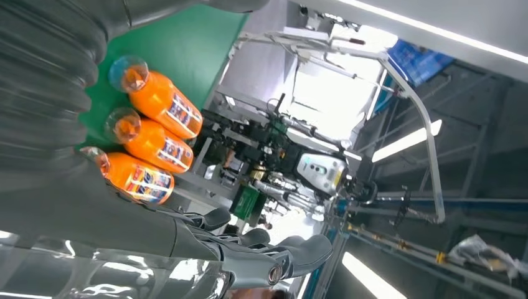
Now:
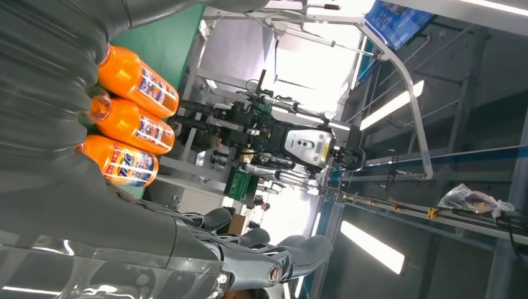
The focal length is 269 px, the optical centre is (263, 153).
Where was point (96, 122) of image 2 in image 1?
[124, 142]
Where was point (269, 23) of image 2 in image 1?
[294, 50]
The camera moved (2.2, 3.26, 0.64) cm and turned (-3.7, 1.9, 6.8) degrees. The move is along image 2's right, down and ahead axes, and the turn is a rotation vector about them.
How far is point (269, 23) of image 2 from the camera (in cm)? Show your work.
Same point in image 1: (294, 50)
Lens distortion: small
Without the rotation = (294, 50) rotated by (3.7, -1.9, -6.8) degrees = (272, 27)
Parallax in y = 27 - 23 = 4 px, too small to triangulate
Depth ≈ 218.6 cm
